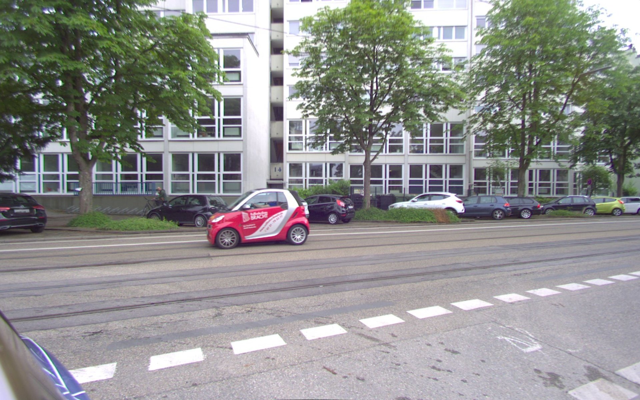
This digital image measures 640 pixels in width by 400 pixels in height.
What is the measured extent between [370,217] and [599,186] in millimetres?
33910

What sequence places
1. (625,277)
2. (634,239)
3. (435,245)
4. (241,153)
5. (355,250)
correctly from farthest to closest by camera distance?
(241,153)
(634,239)
(435,245)
(355,250)
(625,277)

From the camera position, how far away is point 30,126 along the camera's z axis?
48.9ft

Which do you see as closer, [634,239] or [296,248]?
[296,248]

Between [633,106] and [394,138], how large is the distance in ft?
63.4

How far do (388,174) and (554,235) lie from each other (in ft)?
64.0

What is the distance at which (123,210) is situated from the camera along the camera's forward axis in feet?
70.0

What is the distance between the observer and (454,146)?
103 feet

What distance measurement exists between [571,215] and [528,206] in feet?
12.6

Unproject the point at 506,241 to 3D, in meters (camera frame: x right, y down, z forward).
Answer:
(5.87, 1.26, 10.18)

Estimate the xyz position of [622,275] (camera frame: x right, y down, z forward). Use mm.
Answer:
(5401, 1299, 5839)

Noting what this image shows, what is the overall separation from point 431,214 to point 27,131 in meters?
22.0

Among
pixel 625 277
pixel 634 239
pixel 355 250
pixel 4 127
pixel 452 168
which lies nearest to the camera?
pixel 625 277

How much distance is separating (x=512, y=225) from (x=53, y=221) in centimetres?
2275

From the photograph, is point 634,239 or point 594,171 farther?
point 594,171

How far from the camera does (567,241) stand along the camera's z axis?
10.3 meters

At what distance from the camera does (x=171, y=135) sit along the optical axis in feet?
76.2

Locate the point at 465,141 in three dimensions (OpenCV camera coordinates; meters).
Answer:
(12.38, -4.63, 27.39)

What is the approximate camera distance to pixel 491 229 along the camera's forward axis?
1407 cm

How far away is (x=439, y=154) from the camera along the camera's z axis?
99.6 feet

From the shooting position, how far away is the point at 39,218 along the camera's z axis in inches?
453

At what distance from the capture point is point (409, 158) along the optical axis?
30.5m

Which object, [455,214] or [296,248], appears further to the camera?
[455,214]
